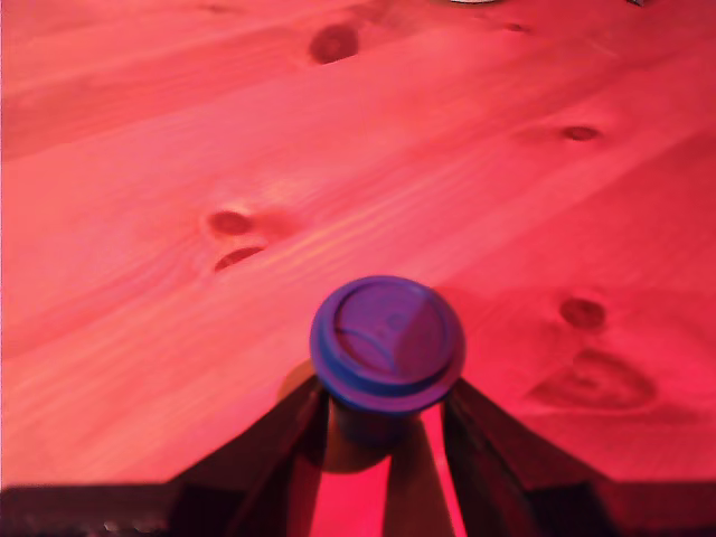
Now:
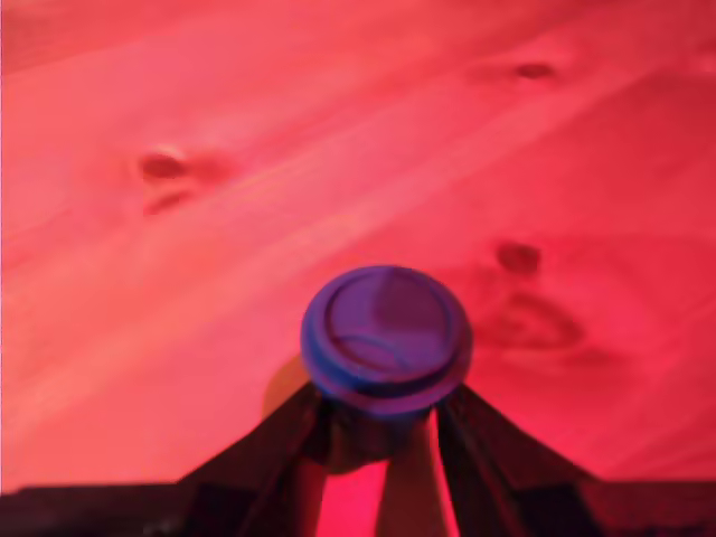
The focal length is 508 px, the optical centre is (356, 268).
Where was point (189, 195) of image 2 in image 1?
[255, 250]
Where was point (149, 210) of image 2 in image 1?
[217, 265]
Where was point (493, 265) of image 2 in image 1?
[558, 320]
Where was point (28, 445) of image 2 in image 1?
hidden
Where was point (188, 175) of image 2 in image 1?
[254, 231]
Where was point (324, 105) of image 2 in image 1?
[380, 166]
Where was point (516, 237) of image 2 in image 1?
[577, 292]
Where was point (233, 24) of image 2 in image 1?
[291, 93]
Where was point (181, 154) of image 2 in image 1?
[249, 212]
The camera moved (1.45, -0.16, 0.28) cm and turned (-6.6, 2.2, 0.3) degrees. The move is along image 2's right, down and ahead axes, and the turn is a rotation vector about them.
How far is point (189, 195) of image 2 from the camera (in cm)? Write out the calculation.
Same point in image 1: (255, 250)
Lens distortion: small
With the camera's turn undone = (255, 250) rotated by (6.6, -2.2, -0.3) degrees = (233, 191)
Shift in x = 233 − 189 = 44 px
Pixels from centre = 233 − 356 = -123 px
Depth = (focal length × move right − pixels from centre × move ahead) / shift = (508 × 1.45 − (-123) × 0.28) / 44 = (736.6 − (-34.44)) / 44 = 771.04 / 44 = 17.5 cm
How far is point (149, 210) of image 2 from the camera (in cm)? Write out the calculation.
Same point in image 1: (217, 265)
Lens distortion: small
With the camera's turn undone = (217, 265) rotated by (6.6, -2.2, -0.3) degrees = (195, 207)
Shift in x = 195 − 149 = 46 px
Pixels from centre = 195 − 356 = -161 px
Depth = (focal length × move right − pixels from centre × move ahead) / shift = (508 × 1.45 − (-161) × 0.28) / 46 = (736.6 − (-45.08)) / 46 = 781.68 / 46 = 17.0 cm
